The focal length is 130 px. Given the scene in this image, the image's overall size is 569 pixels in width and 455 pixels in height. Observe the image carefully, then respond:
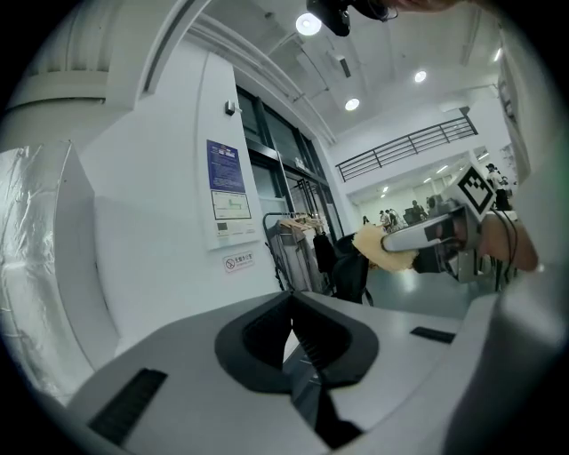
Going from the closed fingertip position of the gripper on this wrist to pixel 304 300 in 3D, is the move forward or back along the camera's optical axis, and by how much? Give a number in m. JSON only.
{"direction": "back", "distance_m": 0.021}

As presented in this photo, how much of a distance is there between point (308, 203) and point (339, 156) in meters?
3.056

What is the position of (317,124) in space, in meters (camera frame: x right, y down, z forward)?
(0.993, -3.171, 3.490)

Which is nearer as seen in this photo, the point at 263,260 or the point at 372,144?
the point at 263,260

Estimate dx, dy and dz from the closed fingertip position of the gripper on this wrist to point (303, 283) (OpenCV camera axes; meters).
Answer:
(0.163, 0.480, 1.107)

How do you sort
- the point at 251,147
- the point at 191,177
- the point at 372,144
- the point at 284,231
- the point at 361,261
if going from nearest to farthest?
the point at 191,177
the point at 361,261
the point at 284,231
the point at 251,147
the point at 372,144

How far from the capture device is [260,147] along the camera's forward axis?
5.634 feet

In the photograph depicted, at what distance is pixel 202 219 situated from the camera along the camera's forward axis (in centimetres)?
75.1

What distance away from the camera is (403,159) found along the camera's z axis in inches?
127.70

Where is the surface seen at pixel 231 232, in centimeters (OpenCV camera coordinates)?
(-35.8, 3.4, 85.3)

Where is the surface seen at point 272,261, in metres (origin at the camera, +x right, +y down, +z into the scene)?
(-0.109, 0.286, 1.088)

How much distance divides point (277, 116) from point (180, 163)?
3.119m

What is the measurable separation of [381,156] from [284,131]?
10.716 ft

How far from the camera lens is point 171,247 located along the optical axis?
576mm

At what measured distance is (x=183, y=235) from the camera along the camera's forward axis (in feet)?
2.114

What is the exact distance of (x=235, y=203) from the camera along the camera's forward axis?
930 millimetres

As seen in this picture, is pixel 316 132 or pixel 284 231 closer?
pixel 284 231

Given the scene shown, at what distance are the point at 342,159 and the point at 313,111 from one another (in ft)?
6.414

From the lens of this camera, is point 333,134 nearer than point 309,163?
No

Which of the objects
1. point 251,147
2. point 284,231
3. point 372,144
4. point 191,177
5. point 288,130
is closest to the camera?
point 191,177

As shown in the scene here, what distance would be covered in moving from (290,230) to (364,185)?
402.8 centimetres

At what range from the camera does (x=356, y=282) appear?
835mm

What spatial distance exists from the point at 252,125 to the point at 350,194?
149.83 inches

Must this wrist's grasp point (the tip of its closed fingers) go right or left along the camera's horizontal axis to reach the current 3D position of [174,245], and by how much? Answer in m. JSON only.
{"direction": "left", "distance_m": 0.600}

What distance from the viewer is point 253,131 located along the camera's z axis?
1996mm

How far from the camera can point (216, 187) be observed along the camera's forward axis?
838 millimetres

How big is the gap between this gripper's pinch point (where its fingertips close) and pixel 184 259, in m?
0.764
